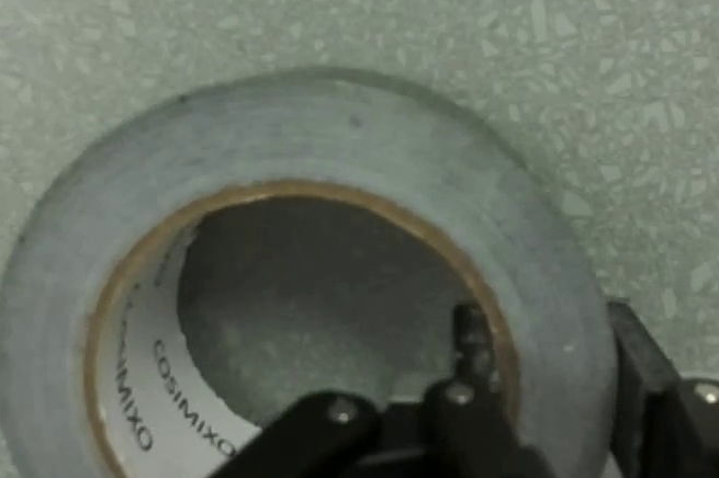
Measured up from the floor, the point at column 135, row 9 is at 0.0 cm.
